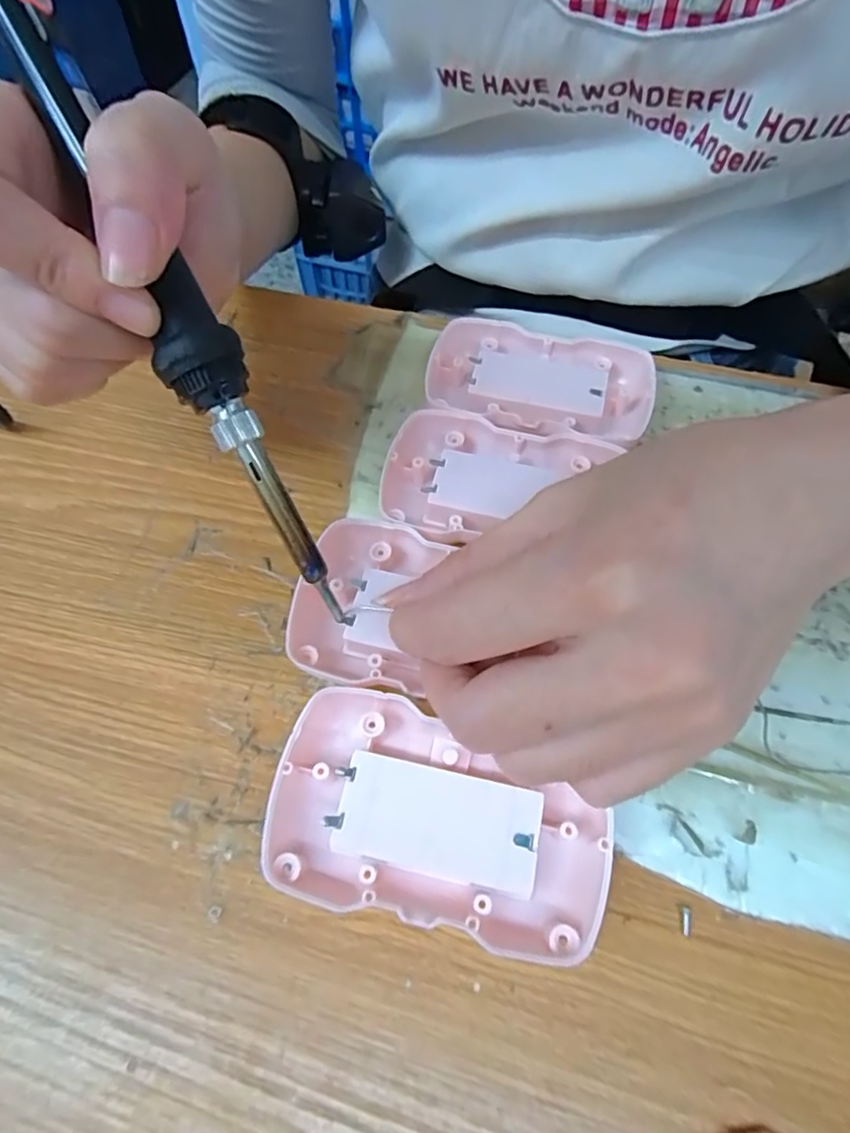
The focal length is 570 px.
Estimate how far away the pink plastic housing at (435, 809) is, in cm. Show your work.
Endpoints: (271, 784), (612, 872)
Physical size ≈ 9.7 cm
Size in the image = √((612 - 271)² + (872 - 784)²) = 352 px
Distance = focal length · physical size / size in the image = 570 · 9.7 / 352 = 15.7 cm
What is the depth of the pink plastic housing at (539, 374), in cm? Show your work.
Endpoints: (428, 360), (654, 405)
Physical size ≈ 9.5 cm
Size in the image = √((654 - 428)² + (405 - 360)²) = 230 px
Distance = focal length · physical size / size in the image = 570 · 9.5 / 230 = 23.5 cm
